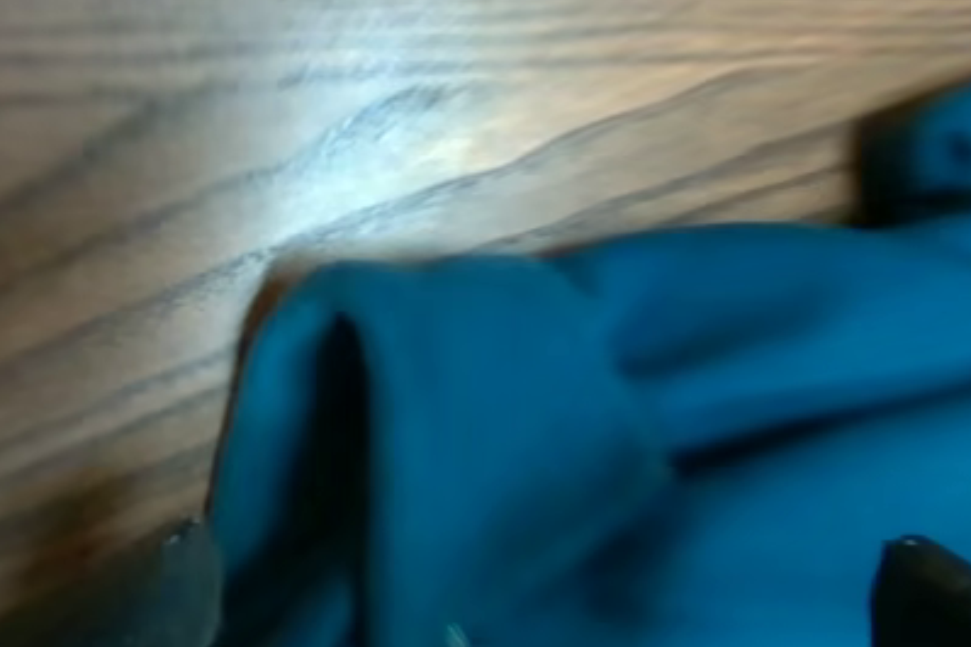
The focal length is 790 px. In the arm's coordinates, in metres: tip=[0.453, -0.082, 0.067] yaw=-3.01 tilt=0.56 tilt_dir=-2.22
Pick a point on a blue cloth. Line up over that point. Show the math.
Blue cloth: pixel (585, 456)
Spot straight below the gripper: (466, 486)
Error right in the picture ≈ 0.022 m
Error up in the picture ≈ 0.002 m
Picture right, in the arm's axes = (cos(yaw), sin(yaw)) = (cos(-3.01), sin(-3.01)) = (-0.991, -0.131)
Picture up, in the arm's axes = (-sin(yaw), cos(yaw)) = (0.131, -0.991)
Move = error right × picture right + error up × picture up = 0.022 × (-0.991, -0.131) + 0.002 × (0.131, -0.991) = (-0.022, -0.005) m
Target = tip + move = (0.453, -0.082) + (-0.022, -0.005) = (0.431, -0.087) m
Length of the move = √((-0.022)² + (-0.005)²) = 0.023 m
Lined up before the move (within 0.02 m)? 0.023 ≥ 0.02, so no
